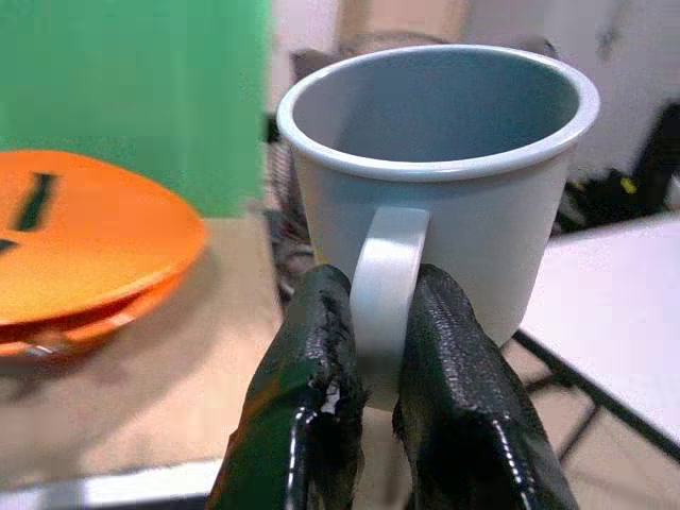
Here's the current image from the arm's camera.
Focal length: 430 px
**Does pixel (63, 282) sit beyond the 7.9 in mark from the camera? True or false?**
True.

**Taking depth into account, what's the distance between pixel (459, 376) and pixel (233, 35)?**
My estimate is 40.3 cm.

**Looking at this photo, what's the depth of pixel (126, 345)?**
It's 29.0 cm away.

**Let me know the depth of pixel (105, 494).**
Around 20.8 cm.

